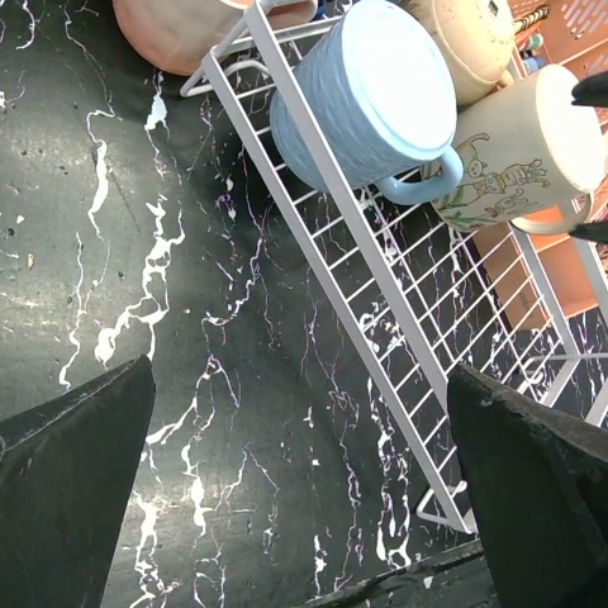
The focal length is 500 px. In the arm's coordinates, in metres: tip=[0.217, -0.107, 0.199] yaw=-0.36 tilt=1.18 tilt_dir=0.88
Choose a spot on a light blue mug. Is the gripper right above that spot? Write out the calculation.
Light blue mug: pixel (376, 85)
Where the gripper would land: (107, 384)
Gap right in the picture ≈ 0.096 m
Gap up in the picture ≈ 0.166 m
Picture right, in the arm's axes = (cos(yaw), sin(yaw)) = (cos(-0.36), sin(-0.36)) = (0.936, -0.352)
Picture up, in the arm's axes = (-sin(yaw), cos(yaw)) = (0.352, 0.936)
Move = gap right × picture right + gap up × picture up = 0.096 × (0.936, -0.352) + 0.166 × (0.352, 0.936) = (0.148, 0.122) m
Target = tip + move = (0.217, -0.107) + (0.148, 0.122) = (0.365, 0.015) m
Length of the move = √(0.148² + 0.122²) = 0.192 m
Lined up (within 0.02 m)? 0.192 ≥ 0.02, so no
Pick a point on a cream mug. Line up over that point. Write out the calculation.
Cream mug: pixel (531, 148)
Where the gripper would land: (107, 384)
Gap right in the picture ≈ 0.238 m
Gap up in the picture ≈ 0.170 m
Picture right, in the arm's axes = (cos(yaw), sin(yaw)) = (cos(-0.36), sin(-0.36)) = (0.936, -0.352)
Picture up, in the arm's axes = (-sin(yaw), cos(yaw)) = (0.352, 0.936)
Move = gap right × picture right + gap up × picture up = 0.238 × (0.936, -0.352) + 0.170 × (0.352, 0.936) = (0.283, 0.075) m
Target = tip + move = (0.217, -0.107) + (0.283, 0.075) = (0.500, -0.032) m
Length of the move = √(0.283² + 0.075²) = 0.293 m
Lined up already (within 0.02 m)? 0.293 ≥ 0.02, so no
